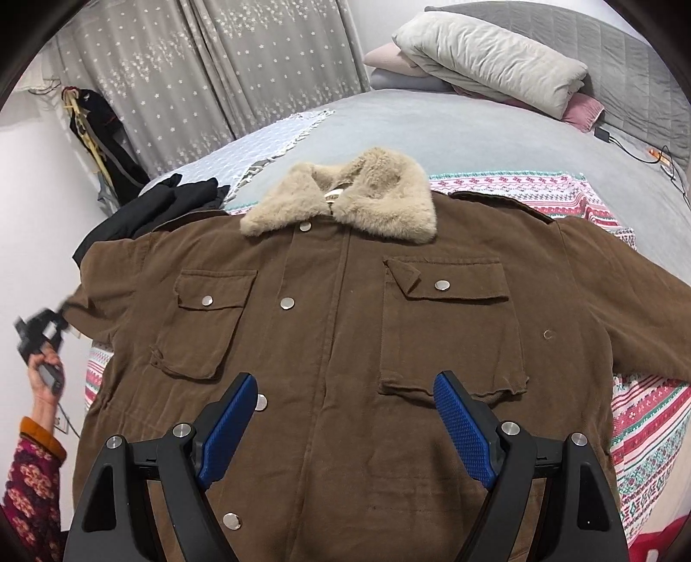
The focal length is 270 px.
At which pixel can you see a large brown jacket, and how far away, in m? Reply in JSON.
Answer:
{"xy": [342, 329], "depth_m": 0.231}

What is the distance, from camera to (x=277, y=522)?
0.134m

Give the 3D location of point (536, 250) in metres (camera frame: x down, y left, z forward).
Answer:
(-0.052, -0.192, 0.216)

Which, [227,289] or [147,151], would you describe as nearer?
[227,289]

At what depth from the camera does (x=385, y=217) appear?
11.07 inches

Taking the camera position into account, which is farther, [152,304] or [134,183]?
[134,183]

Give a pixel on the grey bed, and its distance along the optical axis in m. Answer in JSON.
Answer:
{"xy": [496, 129], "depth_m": 0.506}

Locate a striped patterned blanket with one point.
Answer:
(647, 414)

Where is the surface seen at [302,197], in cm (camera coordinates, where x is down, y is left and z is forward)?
(-13.2, 5.5, 31.7)

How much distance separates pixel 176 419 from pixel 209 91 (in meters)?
2.252

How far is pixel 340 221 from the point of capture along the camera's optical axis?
302 millimetres

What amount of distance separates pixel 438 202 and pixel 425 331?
0.183 meters

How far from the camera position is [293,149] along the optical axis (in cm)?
66.7

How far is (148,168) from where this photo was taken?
1473mm

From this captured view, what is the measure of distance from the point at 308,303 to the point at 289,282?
0.125 ft

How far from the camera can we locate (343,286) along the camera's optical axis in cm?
25.9

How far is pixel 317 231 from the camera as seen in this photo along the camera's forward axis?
306 millimetres

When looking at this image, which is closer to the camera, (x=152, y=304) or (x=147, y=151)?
(x=152, y=304)

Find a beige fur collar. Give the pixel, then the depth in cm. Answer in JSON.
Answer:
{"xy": [346, 196], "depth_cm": 30.5}

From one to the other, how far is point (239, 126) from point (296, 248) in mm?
2102

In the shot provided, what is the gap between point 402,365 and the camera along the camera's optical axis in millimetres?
196
